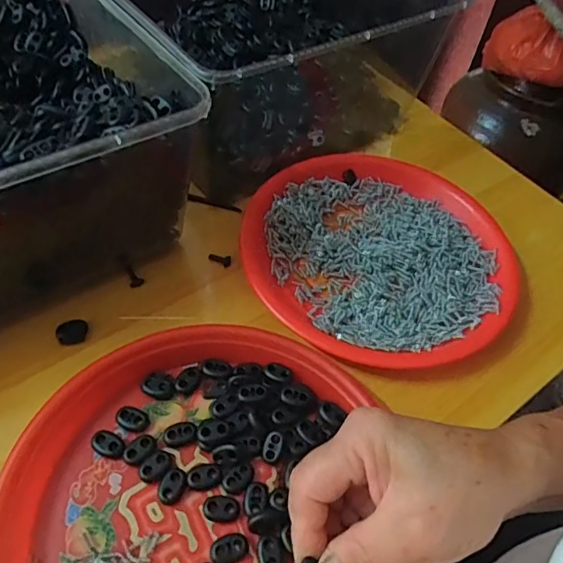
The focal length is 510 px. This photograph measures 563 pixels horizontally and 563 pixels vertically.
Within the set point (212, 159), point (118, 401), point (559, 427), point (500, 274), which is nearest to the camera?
point (559, 427)

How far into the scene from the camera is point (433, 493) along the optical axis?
20.9 centimetres

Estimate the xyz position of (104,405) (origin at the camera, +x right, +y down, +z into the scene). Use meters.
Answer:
(-0.119, 0.084, 0.345)

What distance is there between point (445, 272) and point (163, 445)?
0.26 m

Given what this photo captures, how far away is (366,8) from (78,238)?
504 millimetres

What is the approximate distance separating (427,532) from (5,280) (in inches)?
12.85

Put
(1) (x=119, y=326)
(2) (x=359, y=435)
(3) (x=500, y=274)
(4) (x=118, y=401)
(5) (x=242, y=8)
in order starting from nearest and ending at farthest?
(2) (x=359, y=435), (4) (x=118, y=401), (1) (x=119, y=326), (3) (x=500, y=274), (5) (x=242, y=8)

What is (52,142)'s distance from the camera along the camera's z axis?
1.022ft

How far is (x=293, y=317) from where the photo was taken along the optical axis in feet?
1.25

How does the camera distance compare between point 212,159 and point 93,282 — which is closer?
point 93,282

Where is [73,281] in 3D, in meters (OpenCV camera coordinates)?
(-0.162, 0.000, 0.399)

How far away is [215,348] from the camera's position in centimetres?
36.4

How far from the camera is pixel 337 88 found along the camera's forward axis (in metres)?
0.55

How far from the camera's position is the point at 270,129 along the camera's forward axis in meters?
0.50

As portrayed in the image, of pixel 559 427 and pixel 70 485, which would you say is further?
pixel 70 485

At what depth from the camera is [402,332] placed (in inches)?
15.38

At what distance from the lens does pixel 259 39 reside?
529 millimetres

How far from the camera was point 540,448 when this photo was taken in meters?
0.24

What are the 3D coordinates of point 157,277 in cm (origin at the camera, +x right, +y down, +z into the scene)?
(-10.1, -0.3, 41.9)

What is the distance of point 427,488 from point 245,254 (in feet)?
0.83

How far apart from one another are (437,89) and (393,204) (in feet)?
2.94

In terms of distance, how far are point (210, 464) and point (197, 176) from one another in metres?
0.26

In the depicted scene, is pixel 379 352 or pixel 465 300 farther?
pixel 465 300
